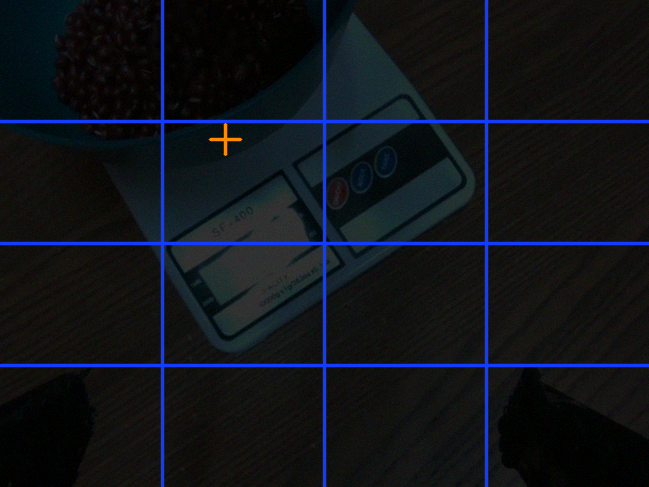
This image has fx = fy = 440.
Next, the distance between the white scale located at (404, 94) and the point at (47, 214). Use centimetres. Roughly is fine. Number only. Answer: 20
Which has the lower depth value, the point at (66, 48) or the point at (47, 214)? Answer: point at (66, 48)
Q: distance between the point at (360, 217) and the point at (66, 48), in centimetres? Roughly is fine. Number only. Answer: 16
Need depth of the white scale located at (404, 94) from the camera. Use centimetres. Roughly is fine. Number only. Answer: 22
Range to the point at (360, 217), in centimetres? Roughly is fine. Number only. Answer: 21
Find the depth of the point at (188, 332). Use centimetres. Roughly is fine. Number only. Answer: 22
